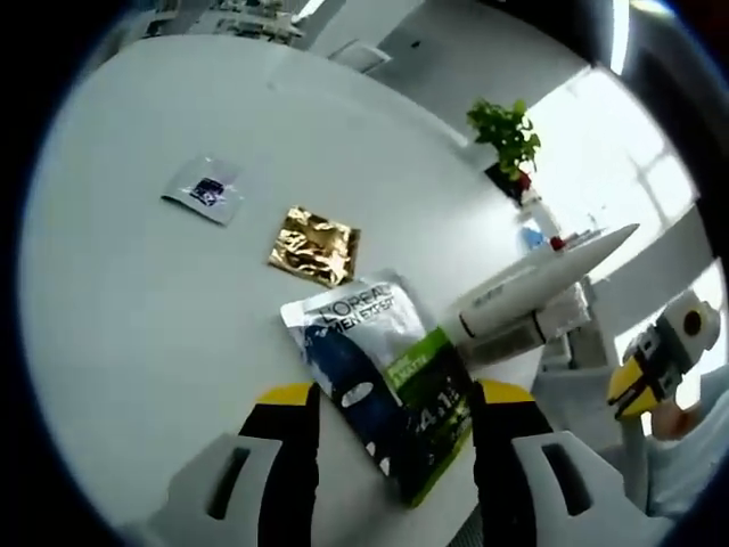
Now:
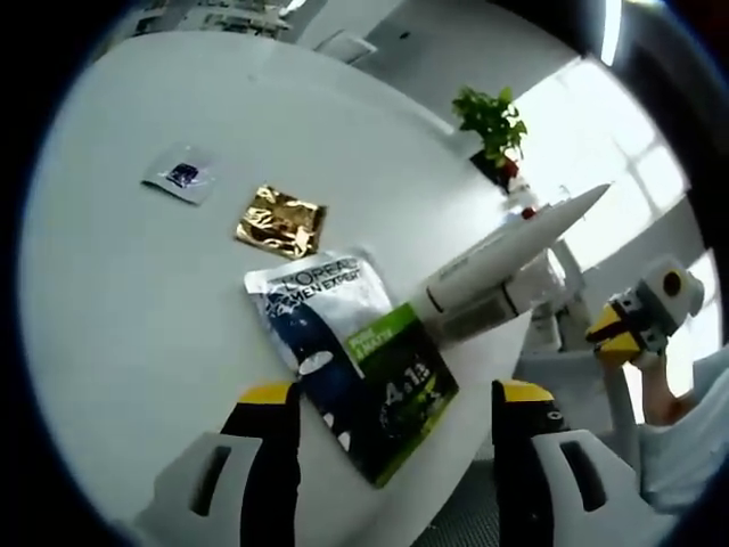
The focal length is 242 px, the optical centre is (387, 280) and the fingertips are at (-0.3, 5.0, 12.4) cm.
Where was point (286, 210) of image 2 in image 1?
[318, 233]
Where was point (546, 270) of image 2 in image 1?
[573, 301]
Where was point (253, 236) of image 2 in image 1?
[288, 262]
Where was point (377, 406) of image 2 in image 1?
[413, 431]
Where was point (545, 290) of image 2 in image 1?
[570, 319]
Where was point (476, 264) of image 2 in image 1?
[510, 294]
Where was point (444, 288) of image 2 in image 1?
[478, 316]
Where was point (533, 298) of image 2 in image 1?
[560, 326]
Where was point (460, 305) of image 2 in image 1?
[492, 331]
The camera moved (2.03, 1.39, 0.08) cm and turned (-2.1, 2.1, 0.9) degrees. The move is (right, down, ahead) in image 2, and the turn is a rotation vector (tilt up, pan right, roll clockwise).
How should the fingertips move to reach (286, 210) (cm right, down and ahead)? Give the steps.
Same point in image 1: (318, 233)
Lens distortion: too large to triangulate
Estimated depth ≈ 17.3 cm
Right of the camera ≈ -8.0 cm
Down from the camera ≈ -5.6 cm
From the fingertips = (right, down, depth) - fingertips = (-8.0, -5.6, 17.3) - (-0.3, 5.0, 12.4) = (-7.7, -10.6, 4.9) cm
Would the fingertips close on that exact spot? no
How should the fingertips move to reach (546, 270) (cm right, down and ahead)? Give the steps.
Same point in image 1: (573, 301)
Lens distortion: too large to triangulate
Estimated depth ≈ 13.9 cm
Right of the camera ≈ 10.8 cm
Down from the camera ≈ -0.7 cm
From the fingertips = (right, down, depth) - fingertips = (10.8, -0.7, 13.9) - (-0.3, 5.0, 12.4) = (11.1, -5.7, 1.5) cm
Would the fingertips close on that exact spot? no
